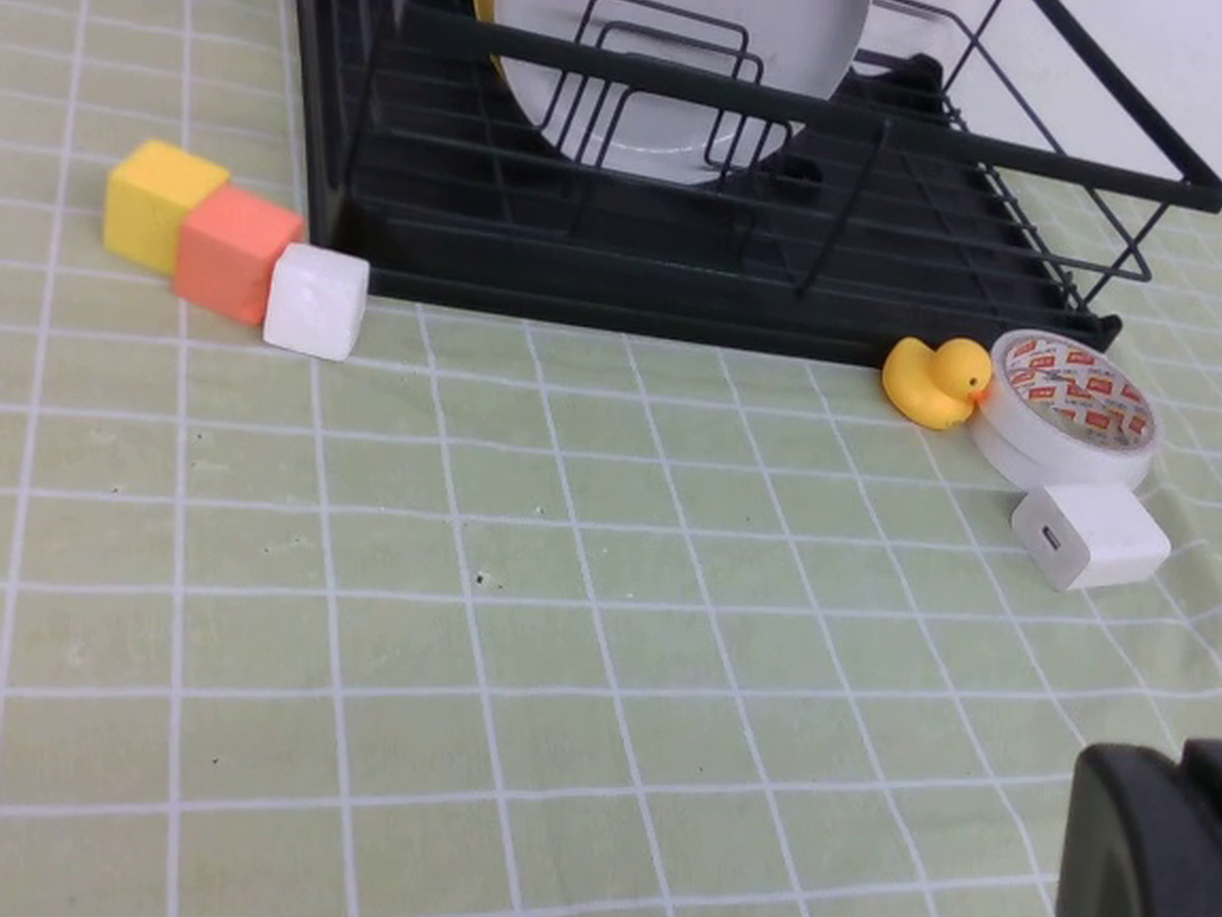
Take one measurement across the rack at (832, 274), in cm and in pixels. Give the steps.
True span: about 44.5 cm
Opposite edges: (308, 176), (1214, 176)
Span in pixels = 1214 - 308 = 906 px
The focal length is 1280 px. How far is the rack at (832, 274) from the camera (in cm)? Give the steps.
Depth = focal length * true span / span in pixels = 1280 * 44.5 / 906 = 62.9 cm
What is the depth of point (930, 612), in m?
0.536
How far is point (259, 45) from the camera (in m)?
0.663
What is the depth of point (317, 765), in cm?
39.0
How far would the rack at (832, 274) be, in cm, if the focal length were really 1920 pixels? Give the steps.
Depth = focal length * true span / span in pixels = 1920 * 44.5 / 906 = 94.3 cm
